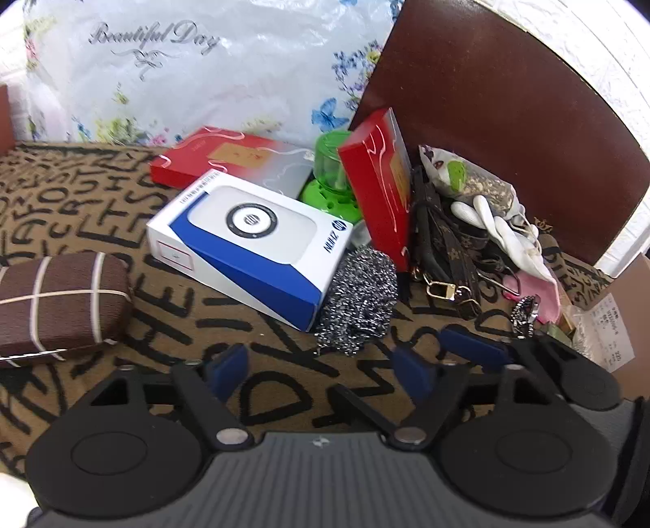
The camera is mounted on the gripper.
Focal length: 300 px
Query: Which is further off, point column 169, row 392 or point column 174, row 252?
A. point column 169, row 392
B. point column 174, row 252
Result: B
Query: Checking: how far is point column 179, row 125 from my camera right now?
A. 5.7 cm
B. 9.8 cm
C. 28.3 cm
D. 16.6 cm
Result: C
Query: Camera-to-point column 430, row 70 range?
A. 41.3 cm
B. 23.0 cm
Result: B
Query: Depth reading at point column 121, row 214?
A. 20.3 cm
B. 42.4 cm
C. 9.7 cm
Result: A
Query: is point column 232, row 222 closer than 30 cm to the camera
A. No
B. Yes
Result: B
